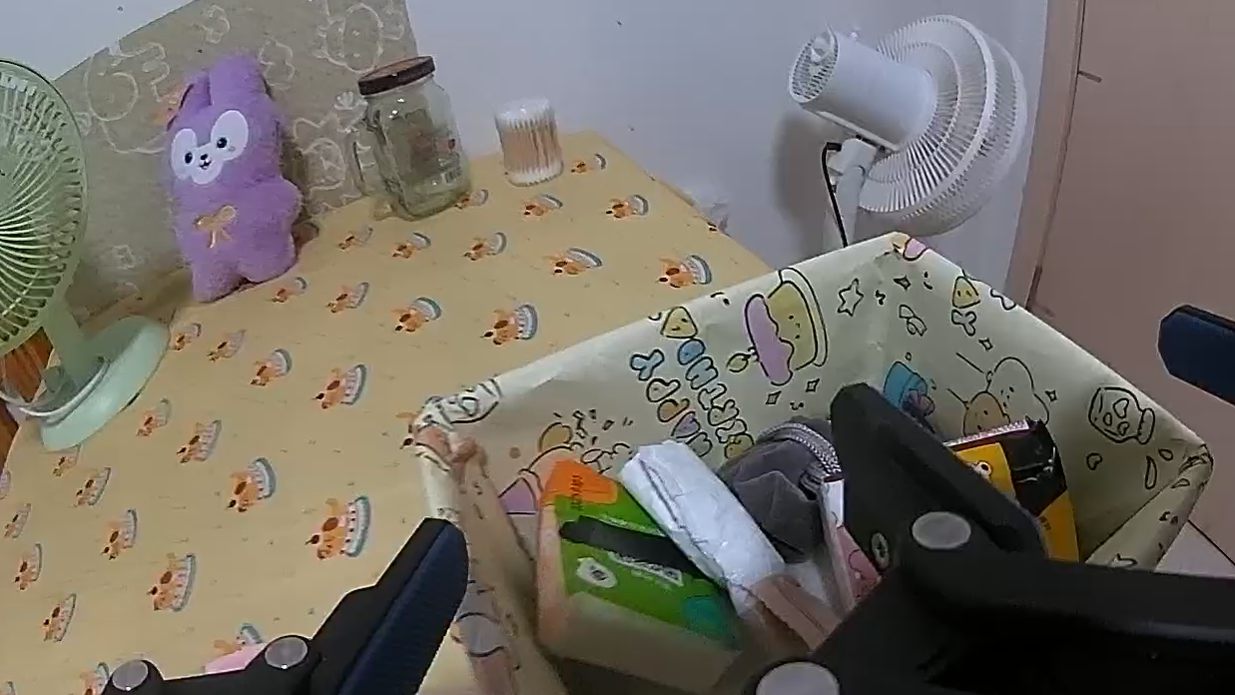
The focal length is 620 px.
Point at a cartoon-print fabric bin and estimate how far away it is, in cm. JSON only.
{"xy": [877, 312], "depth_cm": 24.4}
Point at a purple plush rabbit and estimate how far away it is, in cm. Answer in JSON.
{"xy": [228, 182], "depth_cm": 42.3}
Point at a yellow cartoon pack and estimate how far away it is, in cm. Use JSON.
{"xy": [1016, 471], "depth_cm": 16.0}
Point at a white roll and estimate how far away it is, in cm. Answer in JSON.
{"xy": [697, 511], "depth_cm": 17.9}
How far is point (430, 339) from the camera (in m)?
0.375
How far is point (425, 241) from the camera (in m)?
0.488
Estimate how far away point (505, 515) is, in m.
0.201
